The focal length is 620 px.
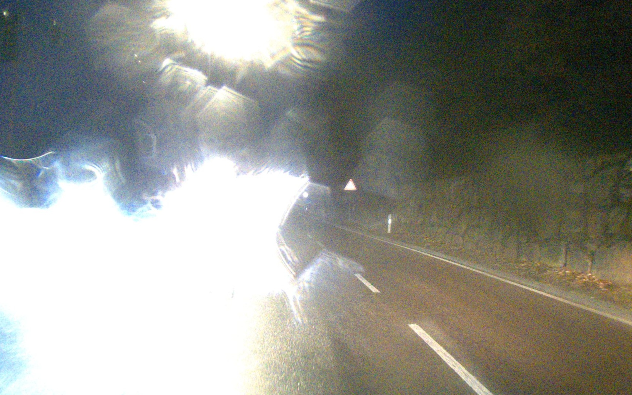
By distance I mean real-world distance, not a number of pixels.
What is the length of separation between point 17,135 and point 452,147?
2618 cm

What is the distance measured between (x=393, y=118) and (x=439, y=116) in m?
8.89

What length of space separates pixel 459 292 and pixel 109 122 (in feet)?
35.2

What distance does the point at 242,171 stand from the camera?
25220 mm

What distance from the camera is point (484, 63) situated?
30.4m

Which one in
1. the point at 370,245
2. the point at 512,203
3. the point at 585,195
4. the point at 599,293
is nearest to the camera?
the point at 599,293

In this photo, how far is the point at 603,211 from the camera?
40.2 feet

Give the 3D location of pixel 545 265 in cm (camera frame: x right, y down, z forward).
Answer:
(523, 147, 1402)

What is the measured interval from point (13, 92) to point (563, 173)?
34009 millimetres

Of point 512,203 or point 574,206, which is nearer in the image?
point 574,206

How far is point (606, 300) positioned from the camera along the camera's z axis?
992 centimetres

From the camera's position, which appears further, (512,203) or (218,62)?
(218,62)

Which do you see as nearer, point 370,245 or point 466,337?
point 466,337

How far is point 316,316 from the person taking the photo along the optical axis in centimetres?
859

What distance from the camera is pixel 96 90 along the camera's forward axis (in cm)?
1659

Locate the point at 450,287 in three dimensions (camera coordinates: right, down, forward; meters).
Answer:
(2.60, 1.65, 11.90)

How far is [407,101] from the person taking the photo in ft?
146

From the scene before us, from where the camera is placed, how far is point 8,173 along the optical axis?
37161 mm

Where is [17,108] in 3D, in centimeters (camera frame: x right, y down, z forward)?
(-1818, -514, 3753)

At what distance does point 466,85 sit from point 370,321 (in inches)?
976

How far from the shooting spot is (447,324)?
8112 mm

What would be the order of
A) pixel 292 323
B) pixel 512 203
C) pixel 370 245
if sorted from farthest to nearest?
pixel 370 245, pixel 512 203, pixel 292 323

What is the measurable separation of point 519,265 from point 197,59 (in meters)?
15.3
